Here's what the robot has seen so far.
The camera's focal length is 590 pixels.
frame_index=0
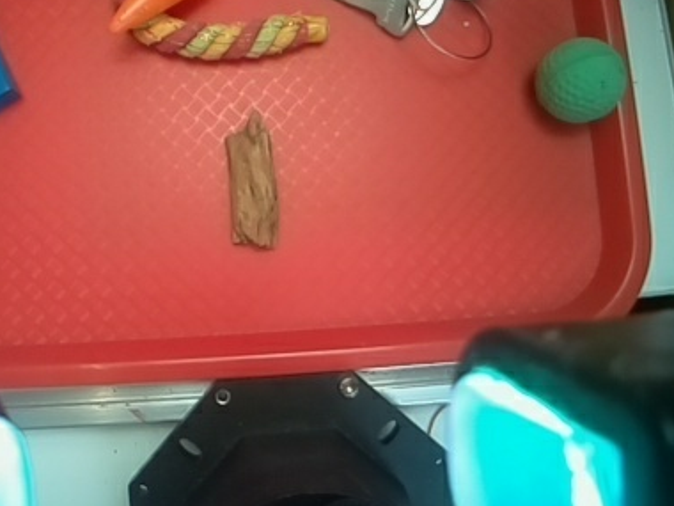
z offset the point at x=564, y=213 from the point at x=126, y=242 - 4.3 cm
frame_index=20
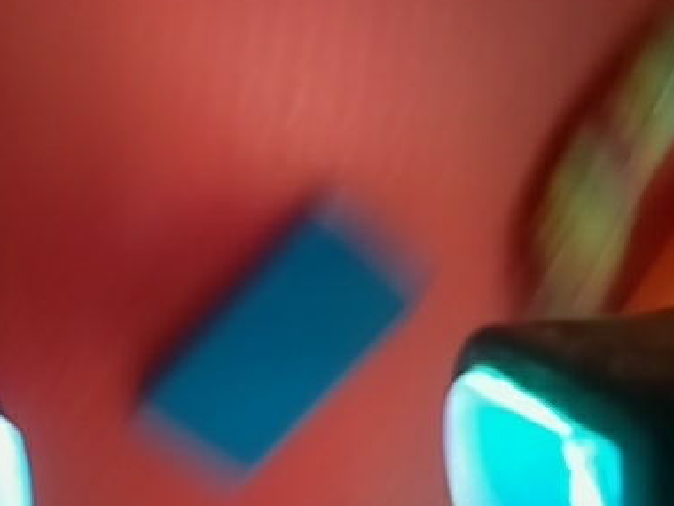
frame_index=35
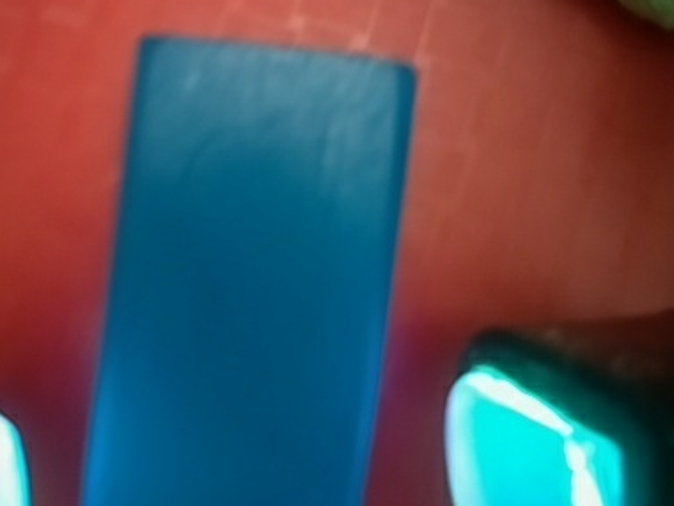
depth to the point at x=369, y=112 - 7.2 cm
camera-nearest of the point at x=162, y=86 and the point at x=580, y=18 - the point at x=162, y=86
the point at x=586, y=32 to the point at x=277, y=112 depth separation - 3.2 cm
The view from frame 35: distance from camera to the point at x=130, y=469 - 7.1 cm
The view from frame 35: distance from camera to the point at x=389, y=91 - 7.2 cm
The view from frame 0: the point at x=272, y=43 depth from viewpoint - 27.9 cm
